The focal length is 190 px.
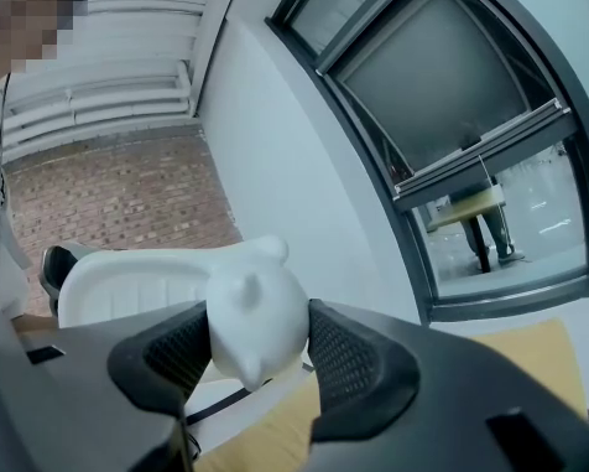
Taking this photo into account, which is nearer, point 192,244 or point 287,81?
point 287,81

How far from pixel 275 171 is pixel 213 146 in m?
0.84

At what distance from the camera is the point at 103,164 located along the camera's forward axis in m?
0.97

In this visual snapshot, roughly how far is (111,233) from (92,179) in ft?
1.71

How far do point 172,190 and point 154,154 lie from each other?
1.298ft

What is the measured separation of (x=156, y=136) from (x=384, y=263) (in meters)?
1.94

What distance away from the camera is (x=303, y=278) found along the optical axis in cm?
109.7

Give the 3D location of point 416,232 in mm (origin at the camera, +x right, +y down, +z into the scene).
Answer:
(647, -4, 939)

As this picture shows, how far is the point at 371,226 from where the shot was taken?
779 mm

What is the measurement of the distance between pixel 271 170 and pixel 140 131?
1.37 metres

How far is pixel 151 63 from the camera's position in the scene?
83.3 centimetres

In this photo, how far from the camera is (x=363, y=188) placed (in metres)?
0.80

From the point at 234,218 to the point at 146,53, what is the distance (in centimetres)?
157.7

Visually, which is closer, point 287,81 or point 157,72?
point 287,81

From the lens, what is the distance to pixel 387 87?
0.77 meters

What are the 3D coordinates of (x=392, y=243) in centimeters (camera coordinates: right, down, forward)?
(45.4, 4.2, 84.4)

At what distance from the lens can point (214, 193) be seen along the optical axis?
146.4 centimetres

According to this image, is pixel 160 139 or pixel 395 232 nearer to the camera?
pixel 395 232

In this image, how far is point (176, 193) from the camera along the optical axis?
1.29 metres

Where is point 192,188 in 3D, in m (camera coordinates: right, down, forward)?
(-0.847, -0.381, 1.368)

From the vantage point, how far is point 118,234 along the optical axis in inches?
39.96
